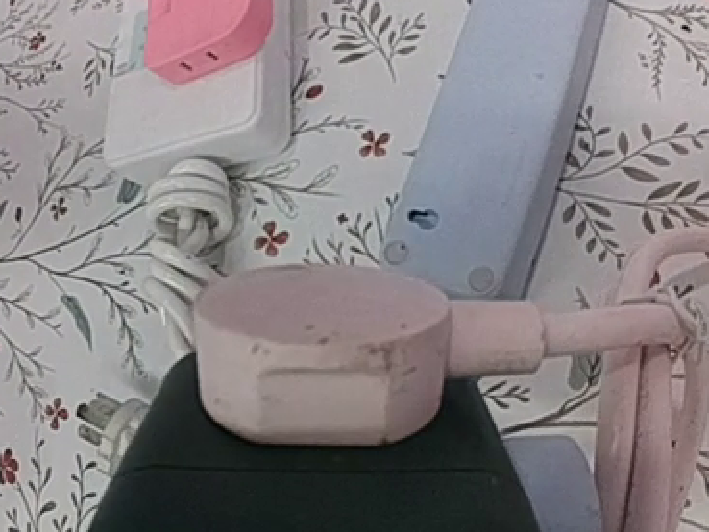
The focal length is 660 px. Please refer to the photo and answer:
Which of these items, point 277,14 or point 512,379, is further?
point 277,14

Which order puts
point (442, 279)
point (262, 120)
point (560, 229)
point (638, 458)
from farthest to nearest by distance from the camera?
point (262, 120), point (560, 229), point (442, 279), point (638, 458)

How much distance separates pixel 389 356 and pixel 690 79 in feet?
0.636

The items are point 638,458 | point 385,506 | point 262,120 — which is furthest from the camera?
point 262,120

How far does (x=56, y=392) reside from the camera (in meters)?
0.280

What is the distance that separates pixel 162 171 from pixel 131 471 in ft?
0.680

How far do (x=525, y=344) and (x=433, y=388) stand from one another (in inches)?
0.92

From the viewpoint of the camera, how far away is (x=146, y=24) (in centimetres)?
25.1

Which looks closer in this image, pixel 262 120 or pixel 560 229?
pixel 560 229

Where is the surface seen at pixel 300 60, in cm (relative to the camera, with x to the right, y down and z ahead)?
(-2.2, -8.9, 27.3)

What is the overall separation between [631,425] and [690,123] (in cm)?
13.7

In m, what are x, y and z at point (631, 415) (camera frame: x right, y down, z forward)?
(0.053, 0.028, 0.116)

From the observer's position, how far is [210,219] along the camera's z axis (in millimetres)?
257

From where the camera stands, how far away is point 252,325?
3.17 inches

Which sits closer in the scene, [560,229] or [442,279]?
[442,279]

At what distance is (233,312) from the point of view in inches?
3.33

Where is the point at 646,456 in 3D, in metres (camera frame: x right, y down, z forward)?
(0.057, 0.036, 0.115)

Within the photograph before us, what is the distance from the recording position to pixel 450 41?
24.9cm

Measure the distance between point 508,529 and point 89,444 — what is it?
0.799 ft

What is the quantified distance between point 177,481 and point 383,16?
0.234 meters

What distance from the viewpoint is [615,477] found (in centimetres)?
11.7

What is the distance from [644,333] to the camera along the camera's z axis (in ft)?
0.348

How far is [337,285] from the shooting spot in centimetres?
9.4
